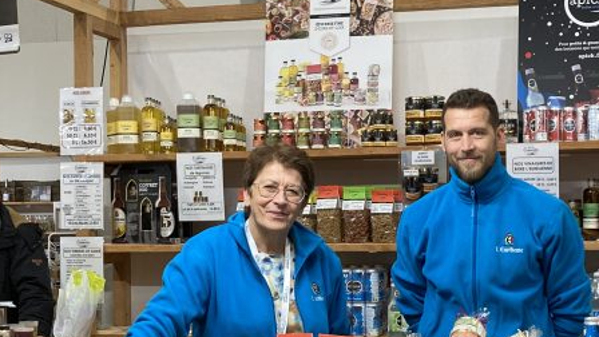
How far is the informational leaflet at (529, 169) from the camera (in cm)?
462.5
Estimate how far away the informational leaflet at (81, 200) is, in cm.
516.4
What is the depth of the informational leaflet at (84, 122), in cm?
502.0
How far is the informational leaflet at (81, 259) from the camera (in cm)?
515.2
